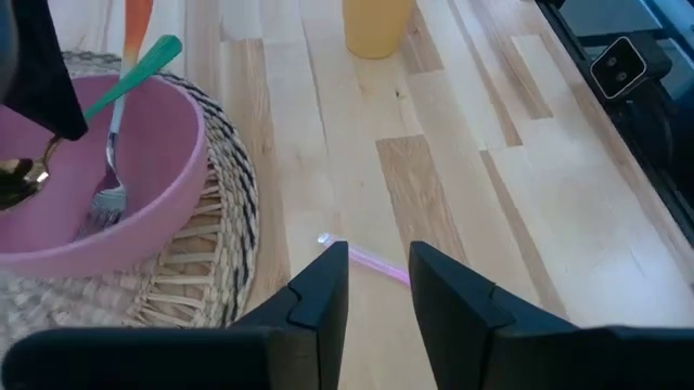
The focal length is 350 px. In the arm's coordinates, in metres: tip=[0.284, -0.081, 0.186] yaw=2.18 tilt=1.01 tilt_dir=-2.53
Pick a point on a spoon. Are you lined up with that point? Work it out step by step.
Spoon: at (25, 173)
Spot straight below the gripper: (366, 370)
Error right in the picture ≈ -0.189 m
Error up in the picture ≈ 0.077 m
Picture right, in the arm's axes = (cos(yaw), sin(yaw)) = (cos(2.18), sin(2.18)) = (-0.572, 0.820)
Picture up, in the arm's axes = (-sin(yaw), cos(yaw)) = (-0.820, -0.572)
Move = error right × picture right + error up × picture up = -0.189 × (-0.572, 0.820) + 0.077 × (-0.820, -0.572) = (0.045, -0.199) m
Goal = tip + move = (0.284, -0.081) + (0.045, -0.199) = (0.329, -0.280) m
Length of the move = √(0.045² + (-0.199)²) = 0.204 m
Lined up (within 0.02 m)? 0.204 ≥ 0.02, so no
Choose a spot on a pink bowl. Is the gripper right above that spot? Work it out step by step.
Pink bowl: at (163, 151)
Spot straight below the gripper: (366, 370)
Error right in the picture ≈ -0.145 m
Error up in the picture ≈ 0.131 m
Picture right, in the arm's axes = (cos(yaw), sin(yaw)) = (cos(2.18), sin(2.18)) = (-0.572, 0.820)
Picture up, in the arm's axes = (-sin(yaw), cos(yaw)) = (-0.820, -0.572)
Move = error right × picture right + error up × picture up = -0.145 × (-0.572, 0.820) + 0.131 × (-0.820, -0.572) = (-0.024, -0.194) m
Goal = tip + move = (0.284, -0.081) + (-0.024, -0.194) = (0.260, -0.275) m
Length of the move = √((-0.024)² + (-0.194)²) = 0.195 m
Lined up (within 0.02 m)? 0.195 ≥ 0.02, so no
